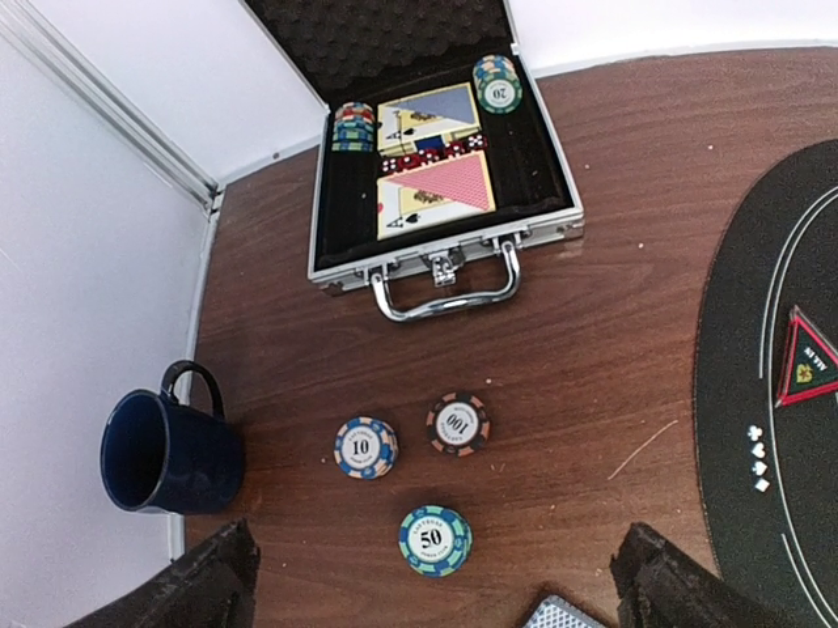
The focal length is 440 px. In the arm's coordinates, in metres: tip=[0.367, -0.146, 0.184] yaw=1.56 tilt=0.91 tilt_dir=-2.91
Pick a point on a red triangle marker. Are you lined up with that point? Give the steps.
Red triangle marker: pixel (809, 360)
Going straight down, the gripper lands at: (520, 534)
Offset right in the image ≈ 0.201 m
Offset up in the image ≈ 0.081 m
Image right, in the arm's axes = (cos(yaw), sin(yaw)) = (cos(1.56), sin(1.56)) = (0.011, 1.000)
Image up, in the arm's axes = (-sin(yaw), cos(yaw)) = (-1.000, 0.011)
Move = offset right × image right + offset up × image up = 0.201 × (0.011, 1.000) + 0.081 × (-1.000, 0.011) = (-0.079, 0.202) m
New position = tip + move = (0.367, -0.146) + (-0.079, 0.202) = (0.288, 0.056) m
Length of the move = √((-0.079)² + 0.202²) = 0.217 m
Lined up (within 0.02 m)? 0.217 ≥ 0.02, so no
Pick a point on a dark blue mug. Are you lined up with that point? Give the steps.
Dark blue mug: pixel (170, 457)
Going straight down, the gripper lands at: (520, 534)
Offset right in the image ≈ -0.207 m
Offset up in the image ≈ 0.036 m
Image right, in the arm's axes = (cos(yaw), sin(yaw)) = (cos(1.56), sin(1.56)) = (0.011, 1.000)
Image up, in the arm's axes = (-sin(yaw), cos(yaw)) = (-1.000, 0.011)
Move = offset right × image right + offset up × image up = -0.207 × (0.011, 1.000) + 0.036 × (-1.000, 0.011) = (-0.038, -0.207) m
New position = tip + move = (0.367, -0.146) + (-0.038, -0.207) = (0.329, -0.353) m
Length of the move = √((-0.038)² + (-0.207)²) = 0.210 m
Lined up (within 0.02 m)? 0.210 ≥ 0.02, so no
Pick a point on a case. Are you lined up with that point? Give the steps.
Case: pixel (373, 52)
Going straight down, the gripper lands at: (520, 534)
Offset right in the image ≈ -0.087 m
Offset up in the image ≈ 0.397 m
Image right, in the arm's axes = (cos(yaw), sin(yaw)) = (cos(1.56), sin(1.56)) = (0.011, 1.000)
Image up, in the arm's axes = (-sin(yaw), cos(yaw)) = (-1.000, 0.011)
Move = offset right × image right + offset up × image up = -0.087 × (0.011, 1.000) + 0.397 × (-1.000, 0.011) = (-0.398, -0.083) m
New position = tip + move = (0.367, -0.146) + (-0.398, -0.083) = (-0.031, -0.229) m
Length of the move = √((-0.398)² + (-0.083)²) = 0.407 m
Lined up (within 0.02 m)? 0.407 ≥ 0.02, so no
